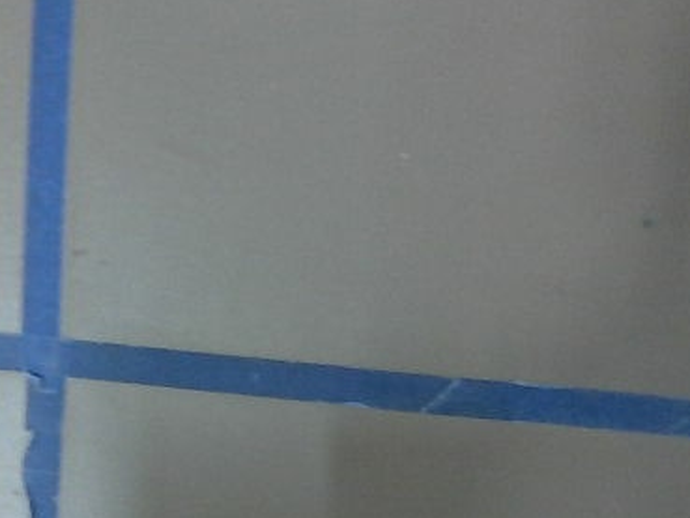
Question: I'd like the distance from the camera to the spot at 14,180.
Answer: 8.9 inches

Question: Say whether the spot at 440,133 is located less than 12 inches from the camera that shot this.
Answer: yes

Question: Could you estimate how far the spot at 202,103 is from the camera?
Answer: 8.8 inches

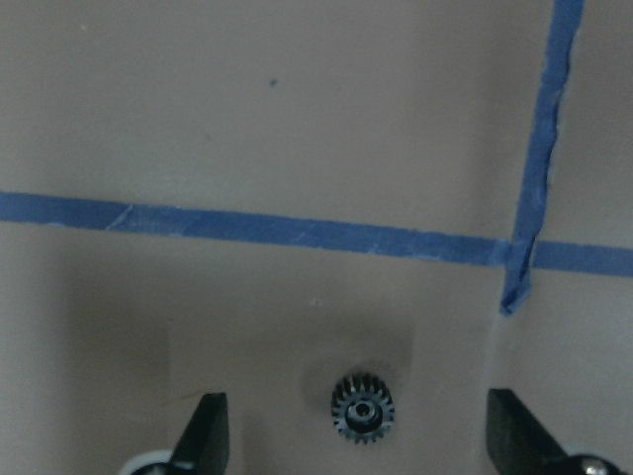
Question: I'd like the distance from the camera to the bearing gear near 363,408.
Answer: 6.3 inches

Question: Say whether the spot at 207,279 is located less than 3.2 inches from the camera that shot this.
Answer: no

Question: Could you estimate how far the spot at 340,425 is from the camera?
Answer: 6.3 inches

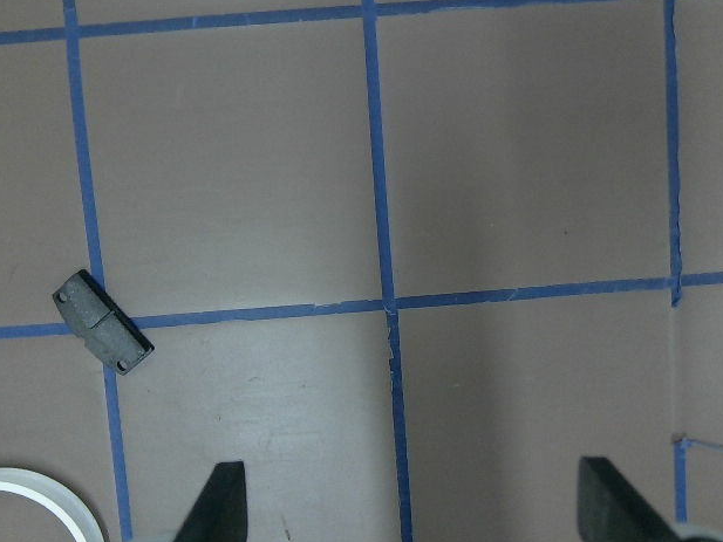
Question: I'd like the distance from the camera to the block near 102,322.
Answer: 17.5 inches

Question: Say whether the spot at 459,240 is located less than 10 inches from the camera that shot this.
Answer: no

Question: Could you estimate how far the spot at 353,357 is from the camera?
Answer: 18.0 inches

